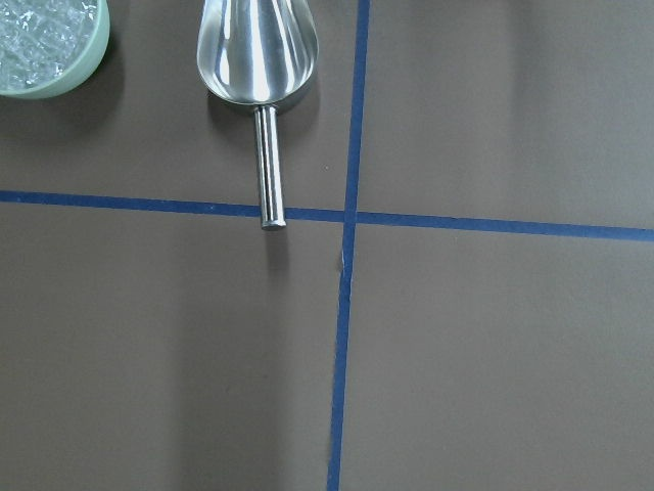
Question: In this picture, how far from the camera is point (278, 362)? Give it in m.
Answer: 0.398

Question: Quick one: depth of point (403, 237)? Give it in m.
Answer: 0.403

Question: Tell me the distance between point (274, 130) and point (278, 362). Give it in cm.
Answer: 19.1

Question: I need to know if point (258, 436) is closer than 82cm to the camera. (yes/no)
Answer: Yes

